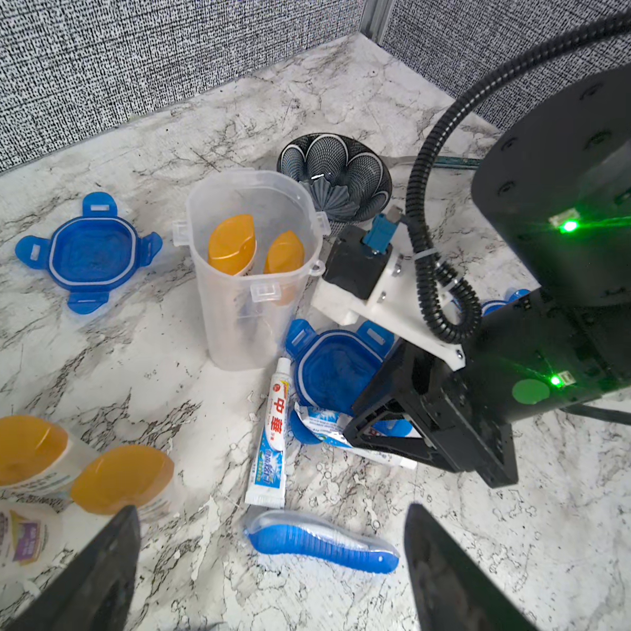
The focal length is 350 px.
Is the fingertip distance to the toothpaste tube seen at (265, 489) shorter than 10 inches? -> Yes
